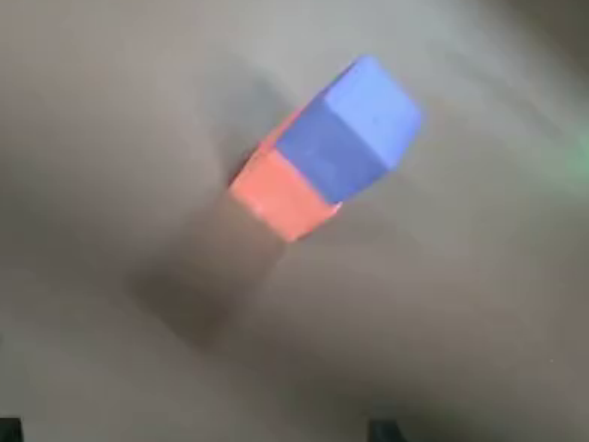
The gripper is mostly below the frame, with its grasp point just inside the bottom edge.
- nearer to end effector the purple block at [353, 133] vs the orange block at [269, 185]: purple block
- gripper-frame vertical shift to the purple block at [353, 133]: up 0.089 m
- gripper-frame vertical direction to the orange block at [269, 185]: up
